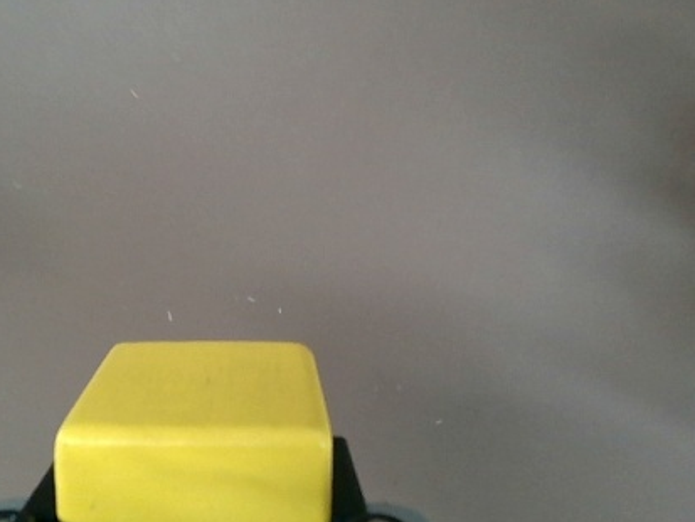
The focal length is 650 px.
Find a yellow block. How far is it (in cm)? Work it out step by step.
Position in the image: (196, 443)
Edges: (58, 489), (328, 489)
Span in pixels = 328 − 58 = 270 px
Real span ≈ 4.9 cm
Distance = focal length × real span ÷ span in pixels = 650 × 4.9 ÷ 270 = 11.8 cm
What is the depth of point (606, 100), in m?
0.39
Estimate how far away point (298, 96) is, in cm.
39.8
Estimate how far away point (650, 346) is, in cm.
42.0
